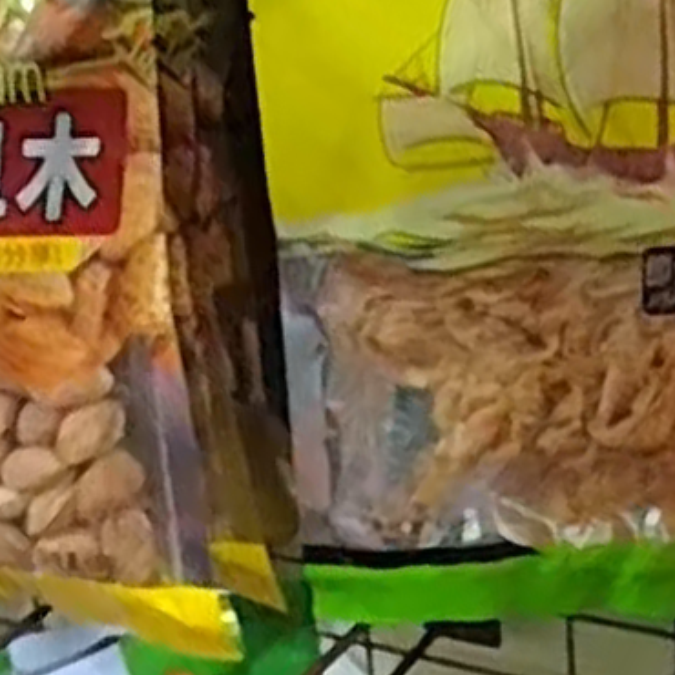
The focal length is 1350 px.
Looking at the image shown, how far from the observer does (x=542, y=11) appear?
35.1 centimetres

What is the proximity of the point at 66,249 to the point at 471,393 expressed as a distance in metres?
0.120

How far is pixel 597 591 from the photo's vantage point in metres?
0.423

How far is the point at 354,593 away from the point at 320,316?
3.79 inches

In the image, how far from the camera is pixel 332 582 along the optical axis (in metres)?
0.425

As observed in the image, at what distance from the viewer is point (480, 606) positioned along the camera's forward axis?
0.426m

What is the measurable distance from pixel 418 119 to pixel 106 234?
9.3cm

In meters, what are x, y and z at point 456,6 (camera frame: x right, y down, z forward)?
(0.031, -0.087, 0.352)

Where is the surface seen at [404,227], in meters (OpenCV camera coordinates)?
(0.018, -0.031, 0.373)

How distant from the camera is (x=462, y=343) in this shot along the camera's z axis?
1.254ft

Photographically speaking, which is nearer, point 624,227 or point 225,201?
point 624,227

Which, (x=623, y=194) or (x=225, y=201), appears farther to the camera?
(x=225, y=201)

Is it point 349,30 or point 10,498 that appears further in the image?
point 10,498

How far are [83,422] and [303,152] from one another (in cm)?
10.3

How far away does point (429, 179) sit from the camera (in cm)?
36.6

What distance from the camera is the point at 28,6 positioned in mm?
376

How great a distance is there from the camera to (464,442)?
1.287 ft

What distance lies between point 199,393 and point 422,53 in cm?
13.0

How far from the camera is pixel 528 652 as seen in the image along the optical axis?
54.6 centimetres

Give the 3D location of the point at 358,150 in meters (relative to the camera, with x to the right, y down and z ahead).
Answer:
(0.006, -0.050, 0.363)

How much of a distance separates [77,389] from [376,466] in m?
0.091
